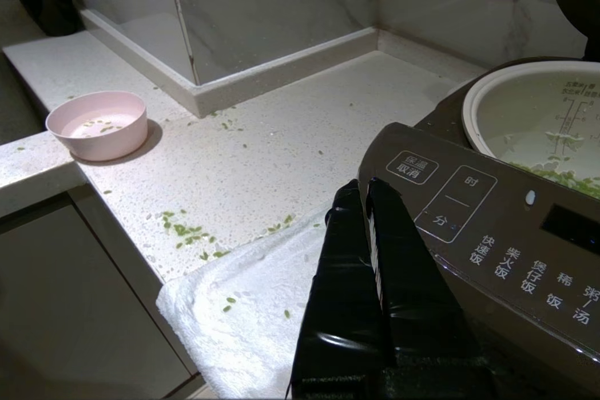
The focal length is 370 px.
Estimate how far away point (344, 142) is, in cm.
53.6
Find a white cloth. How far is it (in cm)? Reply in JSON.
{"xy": [238, 341], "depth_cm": 31.5}
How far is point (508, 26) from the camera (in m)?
0.588
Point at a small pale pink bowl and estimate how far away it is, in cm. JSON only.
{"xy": [98, 123], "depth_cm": 52.6}
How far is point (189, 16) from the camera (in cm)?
49.6
